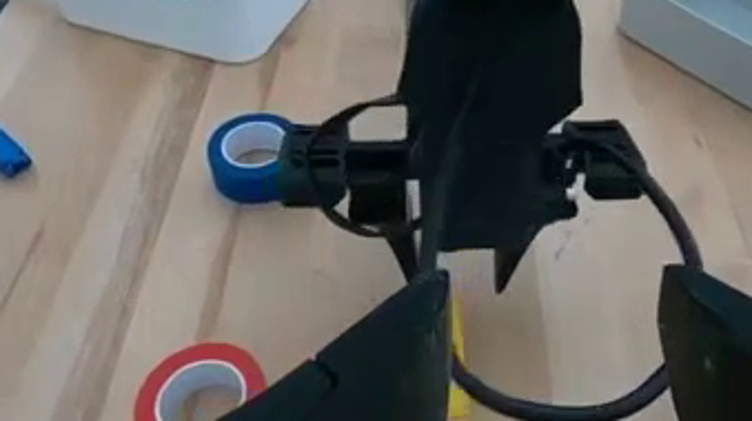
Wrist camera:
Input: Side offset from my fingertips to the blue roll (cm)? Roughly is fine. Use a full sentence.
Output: The side-to-side move that centers the gripper on the blue roll is 17cm left.
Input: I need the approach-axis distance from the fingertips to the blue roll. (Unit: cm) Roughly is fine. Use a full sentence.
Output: Moving straight along its axis, the tool tip reaches the level of the blue roll after 36cm.
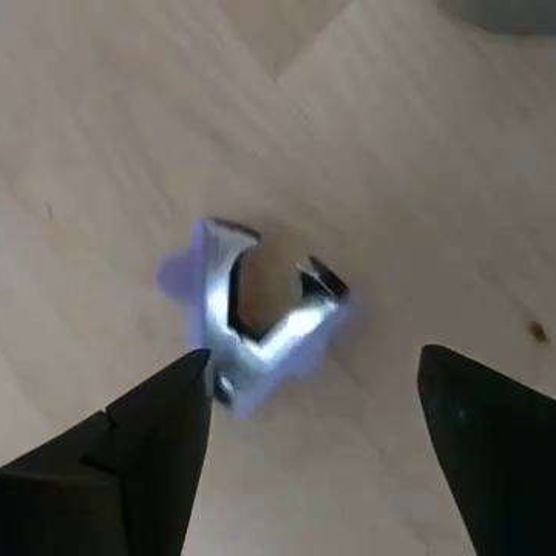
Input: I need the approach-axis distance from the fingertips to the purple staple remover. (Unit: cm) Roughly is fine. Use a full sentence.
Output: Moving straight along its axis, the tool tip reaches the level of the purple staple remover after 2cm.
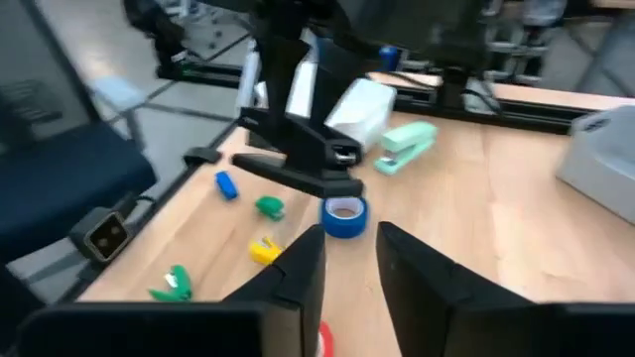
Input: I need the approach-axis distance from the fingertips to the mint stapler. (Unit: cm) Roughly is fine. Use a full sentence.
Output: Moving straight along its axis, the tool tip reaches the level of the mint stapler after 36cm.
